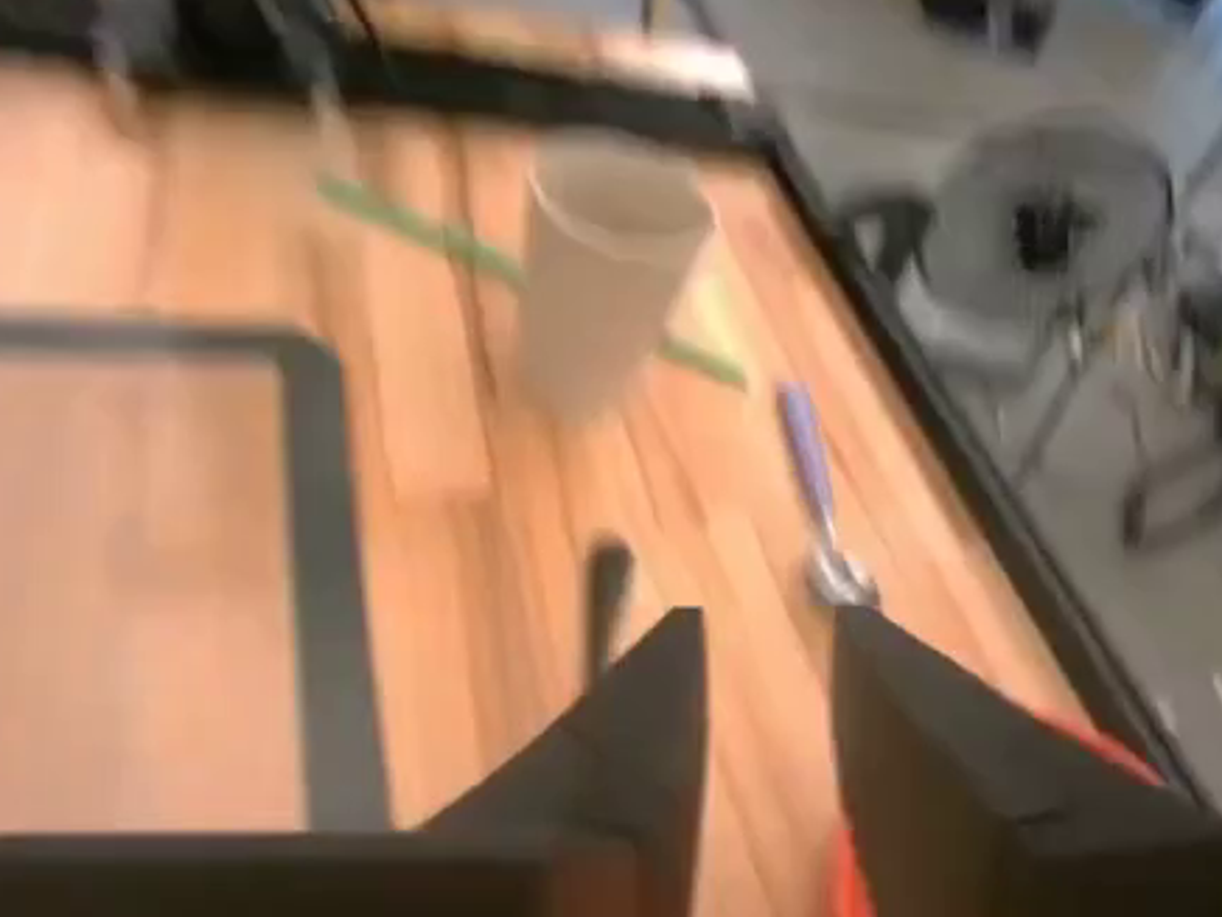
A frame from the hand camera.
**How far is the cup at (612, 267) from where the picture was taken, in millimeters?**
368 mm

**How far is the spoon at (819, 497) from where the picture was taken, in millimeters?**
453 mm

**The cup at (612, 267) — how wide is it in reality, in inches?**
2.7 in

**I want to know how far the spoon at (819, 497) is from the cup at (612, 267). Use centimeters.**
15.9 cm

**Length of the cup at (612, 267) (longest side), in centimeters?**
12.3 cm

